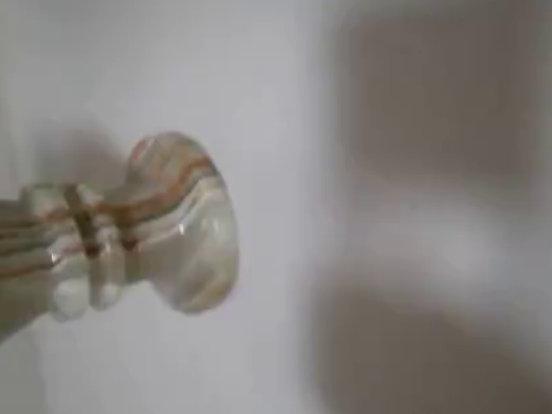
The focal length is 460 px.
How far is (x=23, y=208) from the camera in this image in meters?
0.102

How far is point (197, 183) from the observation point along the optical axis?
0.115m

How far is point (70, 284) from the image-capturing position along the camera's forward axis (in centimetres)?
10.4

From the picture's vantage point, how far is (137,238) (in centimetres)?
11.1

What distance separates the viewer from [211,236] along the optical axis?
116mm
